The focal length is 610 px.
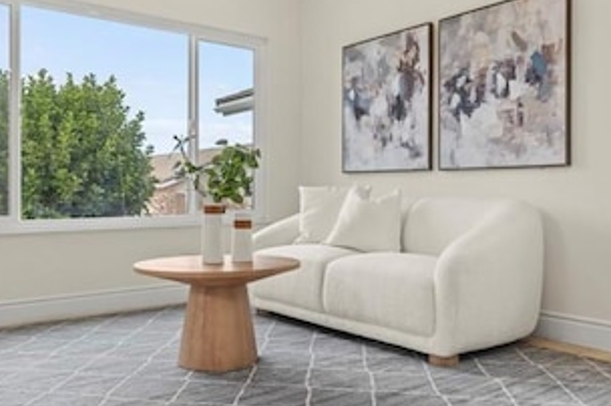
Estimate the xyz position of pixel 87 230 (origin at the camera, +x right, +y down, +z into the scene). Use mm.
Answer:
(-1452, 178, 4141)

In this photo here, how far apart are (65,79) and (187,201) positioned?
121 cm

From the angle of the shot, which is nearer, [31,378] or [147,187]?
[31,378]

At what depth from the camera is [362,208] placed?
3816mm

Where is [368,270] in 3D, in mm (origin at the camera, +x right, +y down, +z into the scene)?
(335, 350, 3198)

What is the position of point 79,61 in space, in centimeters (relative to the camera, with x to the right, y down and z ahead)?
(-153, -97, 419)

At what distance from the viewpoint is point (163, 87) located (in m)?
4.58

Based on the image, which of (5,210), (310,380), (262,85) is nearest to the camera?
(310,380)

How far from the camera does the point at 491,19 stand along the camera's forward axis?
12.0ft

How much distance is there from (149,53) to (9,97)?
3.41 ft

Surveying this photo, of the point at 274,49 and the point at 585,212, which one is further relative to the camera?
the point at 274,49

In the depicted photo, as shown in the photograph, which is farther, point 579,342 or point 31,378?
point 579,342

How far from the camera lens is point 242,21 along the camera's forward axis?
192 inches

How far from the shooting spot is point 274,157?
5.09m

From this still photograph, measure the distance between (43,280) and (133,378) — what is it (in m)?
1.58

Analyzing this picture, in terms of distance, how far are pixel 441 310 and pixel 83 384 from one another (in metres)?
1.60

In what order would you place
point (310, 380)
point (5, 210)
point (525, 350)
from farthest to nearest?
point (5, 210), point (525, 350), point (310, 380)

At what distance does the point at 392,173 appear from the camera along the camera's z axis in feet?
14.4

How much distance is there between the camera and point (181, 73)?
4668 millimetres

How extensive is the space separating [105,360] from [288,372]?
2.99 ft

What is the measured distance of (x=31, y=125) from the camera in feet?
13.1

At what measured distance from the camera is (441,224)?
3625 millimetres

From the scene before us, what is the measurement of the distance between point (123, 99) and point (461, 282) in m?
2.77
